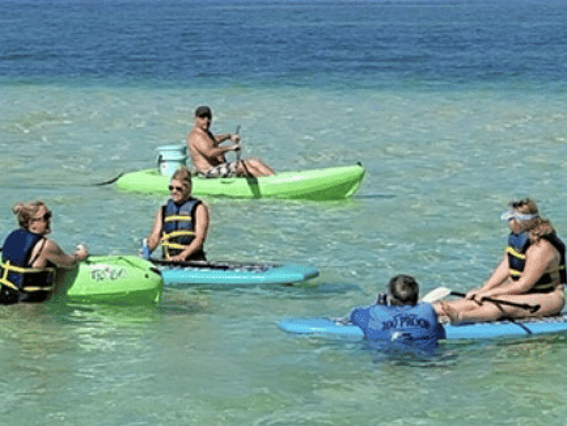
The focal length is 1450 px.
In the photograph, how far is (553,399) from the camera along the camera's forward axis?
11683mm

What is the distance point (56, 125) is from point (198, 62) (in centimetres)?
2451

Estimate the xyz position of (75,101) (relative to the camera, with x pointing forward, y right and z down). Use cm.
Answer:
(3928, -559, -299)

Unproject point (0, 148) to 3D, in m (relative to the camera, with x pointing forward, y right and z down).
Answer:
(28.72, -5.54, -1.26)

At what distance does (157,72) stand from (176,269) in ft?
121

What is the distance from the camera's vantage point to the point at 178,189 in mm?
14837

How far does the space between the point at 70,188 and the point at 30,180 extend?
1165mm

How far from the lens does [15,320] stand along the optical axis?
45.9ft

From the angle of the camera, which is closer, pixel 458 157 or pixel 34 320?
pixel 34 320

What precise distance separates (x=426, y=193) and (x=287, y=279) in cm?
763

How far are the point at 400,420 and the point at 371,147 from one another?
17734 mm

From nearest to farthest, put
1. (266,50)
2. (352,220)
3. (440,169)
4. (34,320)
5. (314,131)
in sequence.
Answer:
1. (34,320)
2. (352,220)
3. (440,169)
4. (314,131)
5. (266,50)

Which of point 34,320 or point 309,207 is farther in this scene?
point 309,207

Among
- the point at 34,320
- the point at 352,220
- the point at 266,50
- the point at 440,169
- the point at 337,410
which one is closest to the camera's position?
the point at 337,410

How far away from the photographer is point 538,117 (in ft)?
112

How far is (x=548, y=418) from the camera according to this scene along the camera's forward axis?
1128cm

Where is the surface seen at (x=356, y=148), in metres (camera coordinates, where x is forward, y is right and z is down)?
(28.57, 1.44, -1.26)

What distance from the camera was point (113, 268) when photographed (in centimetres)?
1417

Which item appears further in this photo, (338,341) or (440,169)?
(440,169)

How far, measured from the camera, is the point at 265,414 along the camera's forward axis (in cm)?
1153

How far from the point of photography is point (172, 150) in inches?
865

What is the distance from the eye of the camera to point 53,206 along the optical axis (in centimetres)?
2143

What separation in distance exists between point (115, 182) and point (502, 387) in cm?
1202
